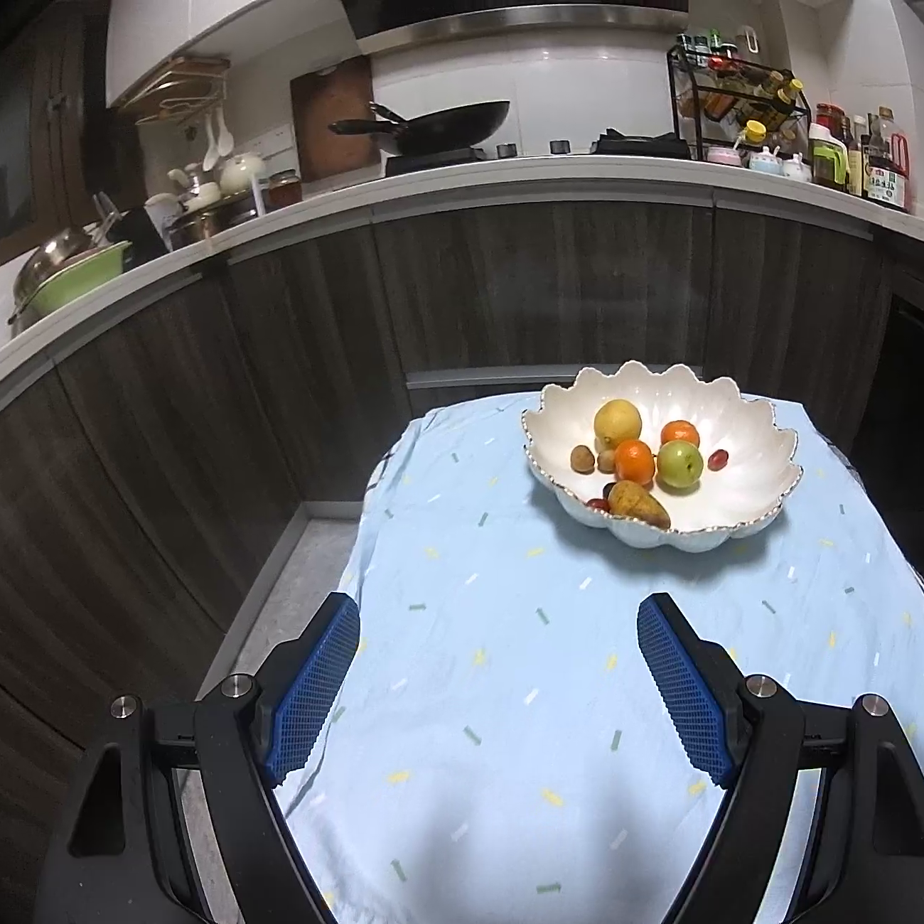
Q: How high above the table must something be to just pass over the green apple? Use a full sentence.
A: The top of the green apple is 5 cm above the table.
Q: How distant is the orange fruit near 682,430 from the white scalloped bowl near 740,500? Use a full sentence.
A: Between the white scalloped bowl near 740,500 and the orange fruit near 682,430, the distance is 10 cm.
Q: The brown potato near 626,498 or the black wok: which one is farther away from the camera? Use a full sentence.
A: Of the brown potato near 626,498 and the black wok, the more distant from the viewpoint is the black wok.
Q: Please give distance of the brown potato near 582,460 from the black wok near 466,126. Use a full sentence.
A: A string stretched from the brown potato near 582,460 to the black wok near 466,126 would measure 78 cm.
